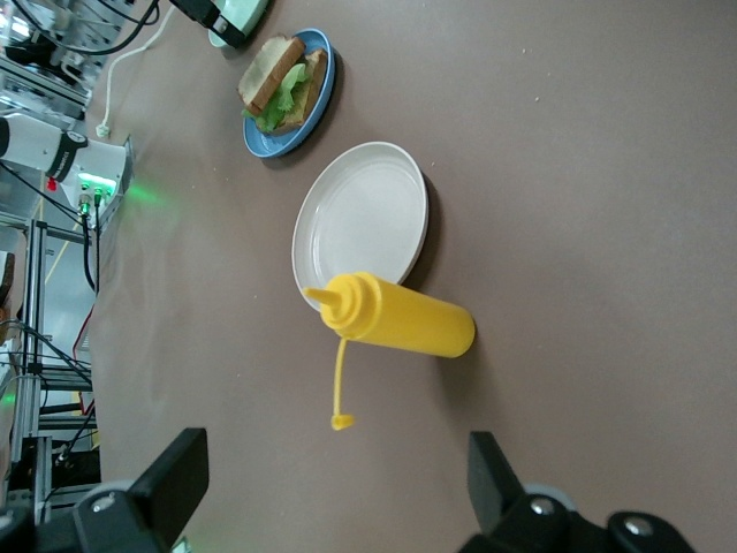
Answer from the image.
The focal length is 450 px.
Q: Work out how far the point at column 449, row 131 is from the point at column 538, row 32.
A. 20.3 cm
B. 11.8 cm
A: B
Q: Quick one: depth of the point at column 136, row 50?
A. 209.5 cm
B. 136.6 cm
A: B
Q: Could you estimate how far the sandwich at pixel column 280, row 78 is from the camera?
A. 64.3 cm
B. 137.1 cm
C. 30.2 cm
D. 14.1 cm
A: A
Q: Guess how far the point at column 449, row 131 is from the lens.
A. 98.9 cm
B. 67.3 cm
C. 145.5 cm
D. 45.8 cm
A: D
